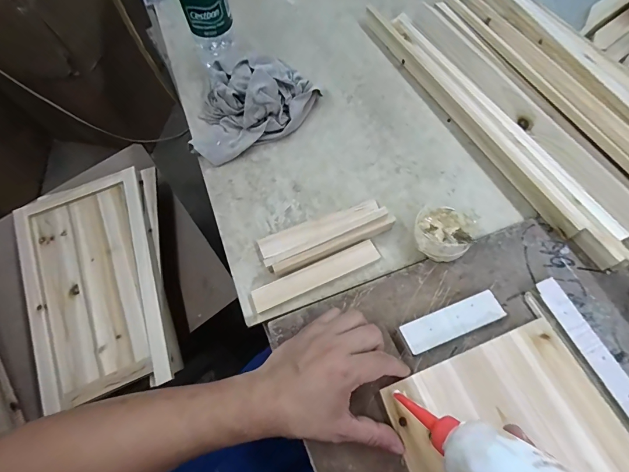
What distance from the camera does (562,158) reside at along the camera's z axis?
41.2 cm

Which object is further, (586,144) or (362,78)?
(362,78)

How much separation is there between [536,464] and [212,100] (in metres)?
0.512

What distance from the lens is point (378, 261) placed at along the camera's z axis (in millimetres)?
400

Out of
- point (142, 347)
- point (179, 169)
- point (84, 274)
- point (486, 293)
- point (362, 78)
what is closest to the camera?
point (486, 293)

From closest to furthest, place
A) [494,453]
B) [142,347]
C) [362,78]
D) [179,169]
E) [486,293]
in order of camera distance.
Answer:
[494,453] → [486,293] → [362,78] → [142,347] → [179,169]

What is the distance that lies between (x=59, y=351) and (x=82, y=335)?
0.144ft

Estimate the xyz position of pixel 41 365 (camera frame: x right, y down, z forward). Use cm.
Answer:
(-48.4, 22.8, 57.9)

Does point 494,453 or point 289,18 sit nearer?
point 494,453

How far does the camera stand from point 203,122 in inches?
18.72

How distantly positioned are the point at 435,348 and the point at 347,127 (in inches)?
12.34

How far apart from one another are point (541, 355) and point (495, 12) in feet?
1.673

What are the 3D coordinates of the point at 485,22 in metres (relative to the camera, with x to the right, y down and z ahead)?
(0.263, -0.329, 0.505)

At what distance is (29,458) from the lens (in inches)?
10.09

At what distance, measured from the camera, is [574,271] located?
380 mm

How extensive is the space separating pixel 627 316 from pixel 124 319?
0.735 m

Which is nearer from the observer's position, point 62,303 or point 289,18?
point 289,18

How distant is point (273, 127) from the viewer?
1.491 ft

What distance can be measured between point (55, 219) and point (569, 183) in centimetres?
90.6

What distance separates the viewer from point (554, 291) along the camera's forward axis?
35.7 centimetres

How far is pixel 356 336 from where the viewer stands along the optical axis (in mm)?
313

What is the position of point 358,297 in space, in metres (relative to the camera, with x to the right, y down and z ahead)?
(0.051, 0.071, 0.376)

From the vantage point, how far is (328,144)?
18.11 inches
